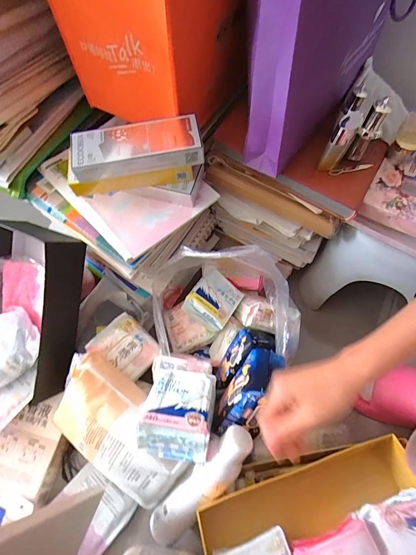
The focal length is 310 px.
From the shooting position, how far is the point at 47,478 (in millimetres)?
539

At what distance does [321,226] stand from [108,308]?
43.7cm

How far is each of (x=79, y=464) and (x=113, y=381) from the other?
0.729 ft

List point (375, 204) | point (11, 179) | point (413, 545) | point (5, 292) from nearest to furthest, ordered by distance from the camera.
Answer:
1. point (413, 545)
2. point (375, 204)
3. point (11, 179)
4. point (5, 292)

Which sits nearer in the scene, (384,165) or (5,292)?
(384,165)

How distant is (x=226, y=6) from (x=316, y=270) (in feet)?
1.535

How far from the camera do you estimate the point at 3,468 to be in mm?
539

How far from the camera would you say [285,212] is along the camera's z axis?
0.520m

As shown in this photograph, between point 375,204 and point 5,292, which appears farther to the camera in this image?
point 5,292

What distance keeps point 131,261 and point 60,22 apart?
13.88 inches

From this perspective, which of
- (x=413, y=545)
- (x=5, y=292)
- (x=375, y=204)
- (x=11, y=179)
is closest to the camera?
(x=413, y=545)

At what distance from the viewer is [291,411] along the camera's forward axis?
0.328 metres

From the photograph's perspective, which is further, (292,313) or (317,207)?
(292,313)

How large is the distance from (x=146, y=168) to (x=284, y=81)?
21.0 cm

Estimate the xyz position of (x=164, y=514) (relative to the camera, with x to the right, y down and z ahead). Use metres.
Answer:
(-0.068, 0.368, 0.475)

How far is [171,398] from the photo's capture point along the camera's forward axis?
449mm

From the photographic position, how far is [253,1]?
369mm

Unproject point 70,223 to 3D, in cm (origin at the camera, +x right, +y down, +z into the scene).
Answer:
(-23.5, -9.2, 52.1)

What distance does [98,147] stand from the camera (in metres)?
0.427

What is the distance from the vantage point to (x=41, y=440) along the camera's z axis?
0.556 meters

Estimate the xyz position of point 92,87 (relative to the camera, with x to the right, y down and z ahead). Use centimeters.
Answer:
(-19.4, -31.8, 51.2)

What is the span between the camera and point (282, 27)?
310 millimetres

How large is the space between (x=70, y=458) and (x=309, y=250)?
603 millimetres
